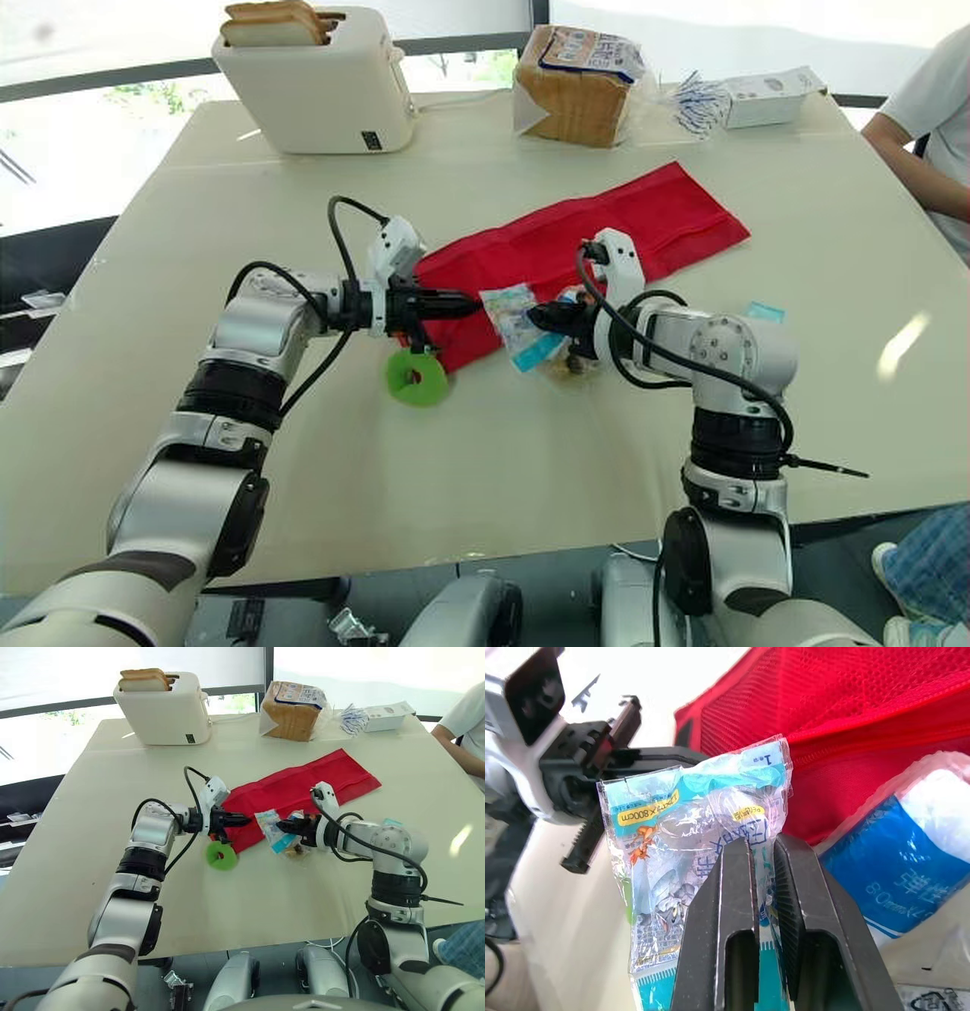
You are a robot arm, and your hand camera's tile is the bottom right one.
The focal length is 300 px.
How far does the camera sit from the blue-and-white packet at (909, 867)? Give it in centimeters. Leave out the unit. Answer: 9.0
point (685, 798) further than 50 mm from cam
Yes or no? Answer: yes
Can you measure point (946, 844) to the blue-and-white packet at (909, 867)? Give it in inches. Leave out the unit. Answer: 0.5
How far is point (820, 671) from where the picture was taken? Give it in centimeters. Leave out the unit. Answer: 14.9
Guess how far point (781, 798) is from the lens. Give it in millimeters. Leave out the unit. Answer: 105
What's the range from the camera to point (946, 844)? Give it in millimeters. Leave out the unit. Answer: 85
